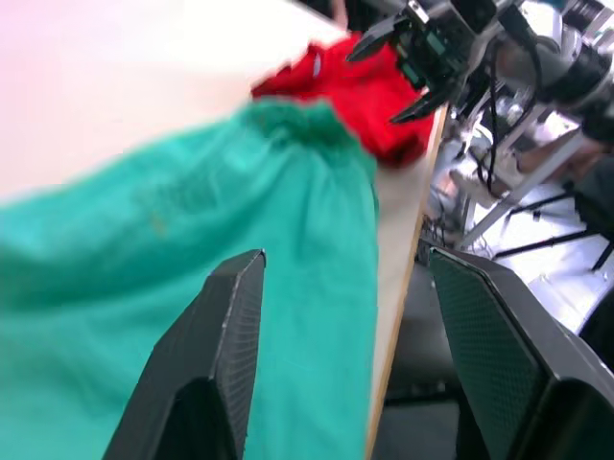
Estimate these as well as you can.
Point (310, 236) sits 28.1 cm from the camera.
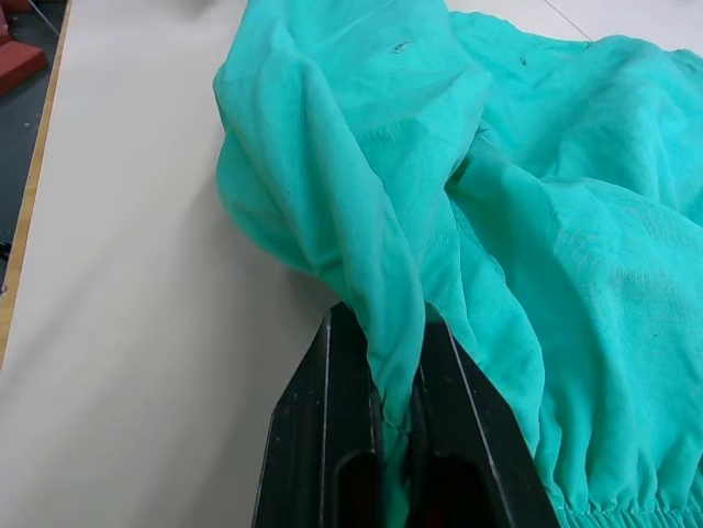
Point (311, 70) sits 9.2 cm from the camera.
